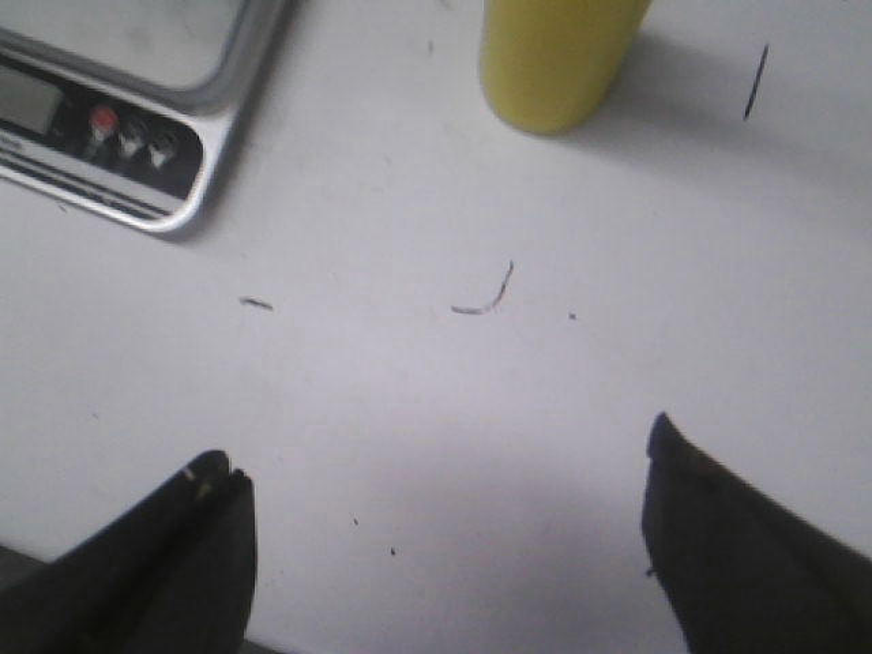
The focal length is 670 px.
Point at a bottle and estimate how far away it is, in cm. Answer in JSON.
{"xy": [552, 53], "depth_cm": 25.6}
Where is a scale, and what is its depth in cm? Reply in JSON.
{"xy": [126, 91], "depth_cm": 30.3}
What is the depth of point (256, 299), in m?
0.314
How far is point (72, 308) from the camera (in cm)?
31.2
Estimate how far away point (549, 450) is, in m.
0.304
